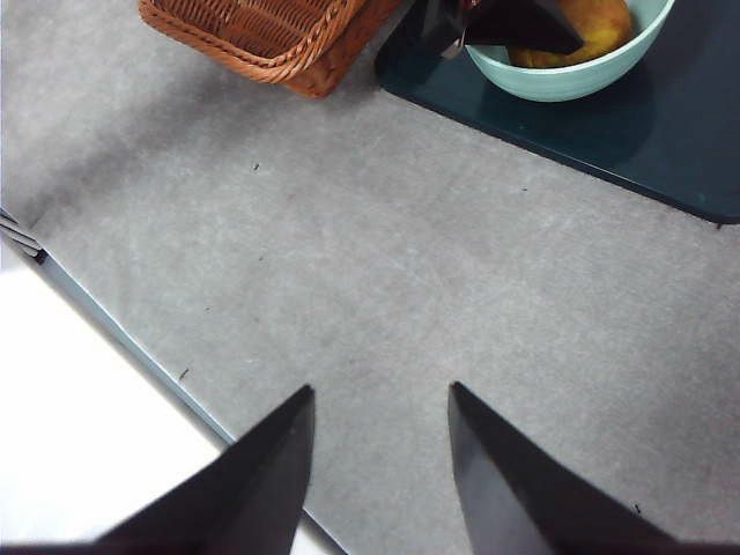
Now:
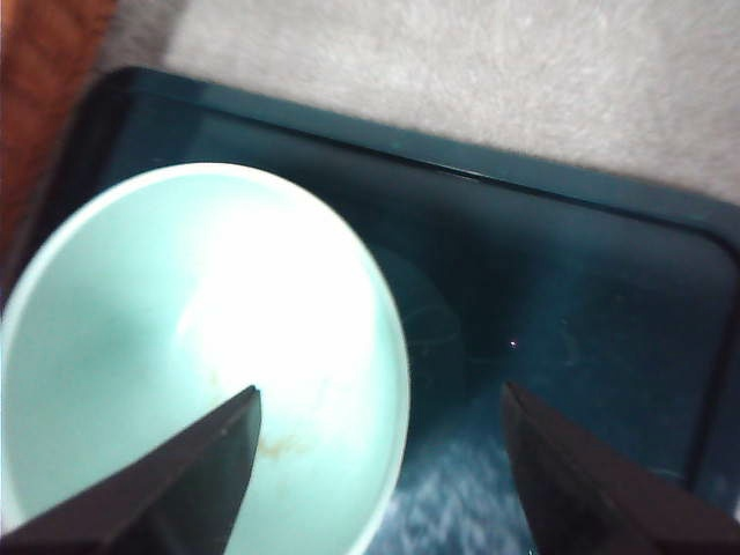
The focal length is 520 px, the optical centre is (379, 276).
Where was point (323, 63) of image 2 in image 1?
out of view
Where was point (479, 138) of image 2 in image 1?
out of view
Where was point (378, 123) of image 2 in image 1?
out of view
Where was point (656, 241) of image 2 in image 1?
out of view
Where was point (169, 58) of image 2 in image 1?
out of view
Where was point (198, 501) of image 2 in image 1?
on the gripper
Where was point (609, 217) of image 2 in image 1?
out of view
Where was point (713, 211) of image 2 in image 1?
out of view
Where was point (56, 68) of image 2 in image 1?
out of view
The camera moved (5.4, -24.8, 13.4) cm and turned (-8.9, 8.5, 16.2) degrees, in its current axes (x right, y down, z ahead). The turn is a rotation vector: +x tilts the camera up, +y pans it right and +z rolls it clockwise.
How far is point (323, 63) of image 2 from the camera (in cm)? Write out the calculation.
In image 1: out of view, so can't triangulate
Estimated depth: about 20.4 cm
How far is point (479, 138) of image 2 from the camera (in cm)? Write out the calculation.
In image 1: out of view, so can't triangulate
Estimated depth: about 18.5 cm
